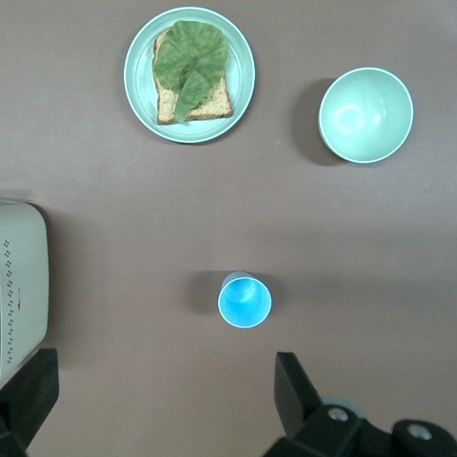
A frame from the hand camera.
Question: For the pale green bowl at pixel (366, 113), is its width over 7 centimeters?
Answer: yes

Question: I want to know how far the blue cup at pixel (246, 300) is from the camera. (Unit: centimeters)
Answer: ~60.9 centimeters

